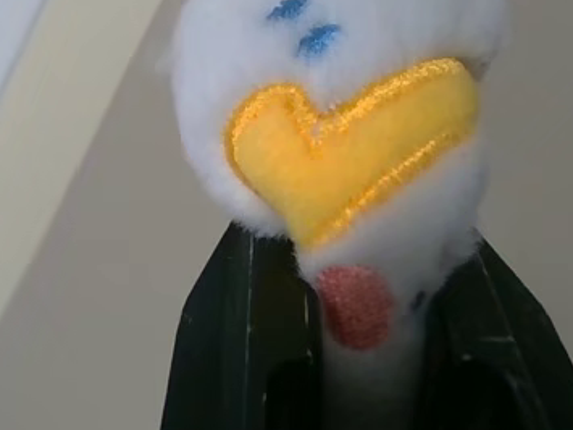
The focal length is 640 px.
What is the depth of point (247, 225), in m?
0.068
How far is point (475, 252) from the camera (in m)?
0.069
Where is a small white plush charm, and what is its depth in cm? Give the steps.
Position in the image: (336, 46)
Edges: (191, 162), (479, 199)
Span in pixels = √((479 − 191)² + (199 − 162)²) = 290 px
Actual span ≈ 3.1 cm
Depth = focal length × actual span ÷ span in pixels = 640 × 3.1 ÷ 290 = 6.8 cm
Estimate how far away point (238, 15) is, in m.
0.071
